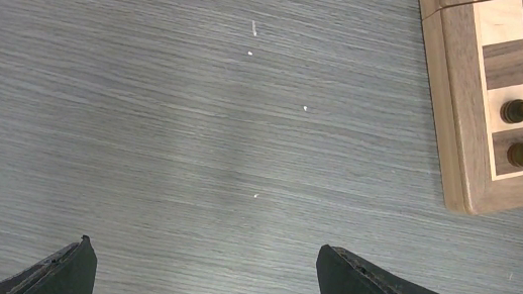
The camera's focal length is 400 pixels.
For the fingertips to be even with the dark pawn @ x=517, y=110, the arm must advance 14 cm.
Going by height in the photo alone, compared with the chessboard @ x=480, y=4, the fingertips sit lower.
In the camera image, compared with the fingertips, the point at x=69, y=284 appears lower.
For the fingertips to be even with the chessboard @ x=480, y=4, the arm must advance 19 cm.
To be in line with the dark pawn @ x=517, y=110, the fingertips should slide 21 cm to the right.
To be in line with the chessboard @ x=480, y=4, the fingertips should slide 18 cm to the right.
